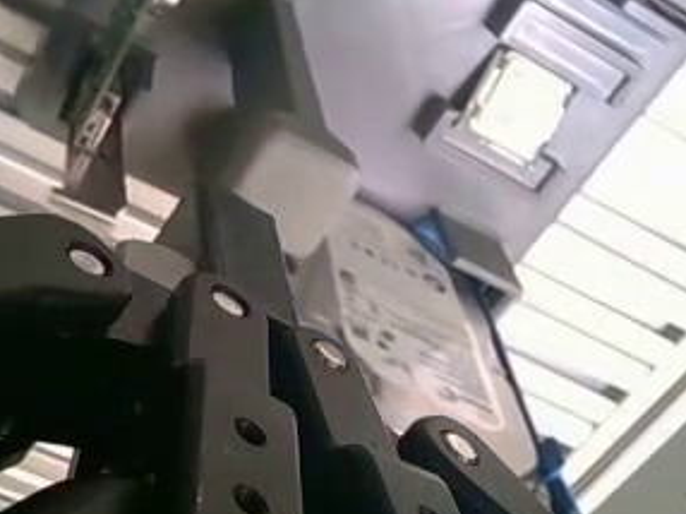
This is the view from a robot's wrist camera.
pixel 61,58 camera range = 35.2 cm
pixel 452,34 depth value = 36.5 cm
d(pixel 452,34, pixel 262,222) = 22.8 cm
pixel 224,325 / pixel 337,97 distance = 26.8 cm
